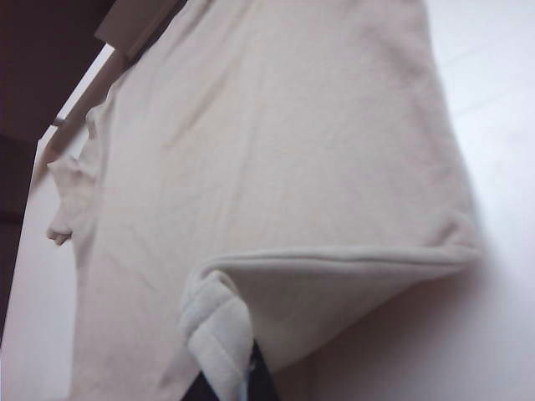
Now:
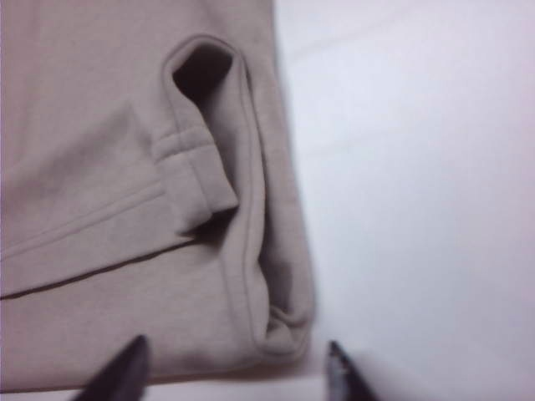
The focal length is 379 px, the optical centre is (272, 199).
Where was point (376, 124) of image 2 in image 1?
[508, 90]
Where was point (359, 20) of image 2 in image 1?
[492, 39]
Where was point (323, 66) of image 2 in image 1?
[470, 66]
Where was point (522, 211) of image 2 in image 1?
out of view
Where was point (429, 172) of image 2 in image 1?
out of view
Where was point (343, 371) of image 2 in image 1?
on the gripper
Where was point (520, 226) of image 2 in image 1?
out of view
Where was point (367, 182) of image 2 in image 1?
[505, 123]
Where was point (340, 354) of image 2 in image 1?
on the gripper
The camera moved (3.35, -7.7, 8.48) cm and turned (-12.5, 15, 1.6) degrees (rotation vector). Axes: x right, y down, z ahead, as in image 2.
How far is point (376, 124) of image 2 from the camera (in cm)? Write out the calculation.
Match in image 1: (508, 90)
Lens distortion: small
Corrected for the turn = (508, 90) rotated by (12.5, -15, -1.6) degrees = (397, 7)
Parallax in y = 7 - 124 = -117 px
Pixels from centre = 7 - 199 = -192 px
Depth = (focal length * move down - pixels from centre * move ahead) / parallax = (379 * (-7.7) - (-192) * 8.48) / (-117) = (-2918.3 - (-1628.16)) / (-117) = -1290.14 / (-117) = 11.0 cm
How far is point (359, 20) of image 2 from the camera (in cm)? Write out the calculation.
Match in image 1: (492, 39)
Lens distortion: small
Corrected for the turn = (492, 39) rotated by (12.5, -15, -1.6) degrees = (386, -50)
Parallax in y = -50 - 20 = -70 px
Pixels from centre = -50 - 199 = -249 px
Depth = (focal length * move down - pixels from centre * move ahead) / parallax = (379 * (-7.7) - (-249) * 8.48) / (-70) = (-2918.3 - (-2111.52)) / (-70) = -806.78 / (-70) = 11.5 cm
